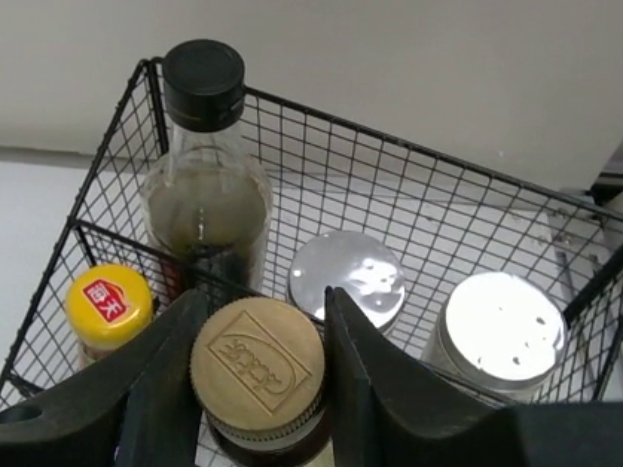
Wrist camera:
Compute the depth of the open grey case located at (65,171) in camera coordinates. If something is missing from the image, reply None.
None
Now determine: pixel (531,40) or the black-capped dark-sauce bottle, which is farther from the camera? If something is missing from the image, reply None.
Pixel (531,40).
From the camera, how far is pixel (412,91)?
49.2 centimetres.
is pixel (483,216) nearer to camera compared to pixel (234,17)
No.
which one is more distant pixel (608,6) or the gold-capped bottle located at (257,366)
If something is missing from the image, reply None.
Pixel (608,6).
